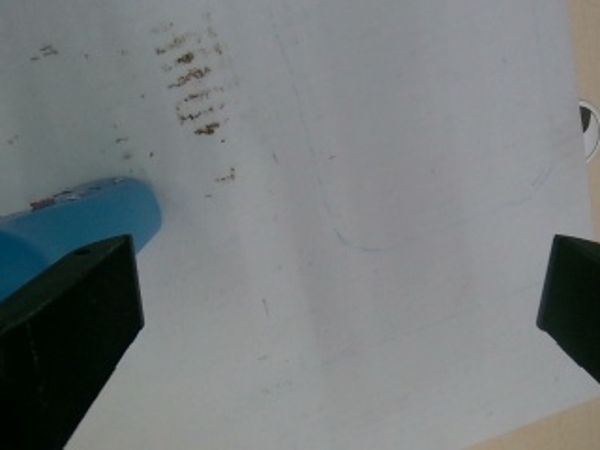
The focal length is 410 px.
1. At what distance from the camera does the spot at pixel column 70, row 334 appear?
6.9 cm
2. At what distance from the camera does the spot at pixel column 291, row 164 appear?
27.7 cm
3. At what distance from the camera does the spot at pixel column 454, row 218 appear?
30.1 cm
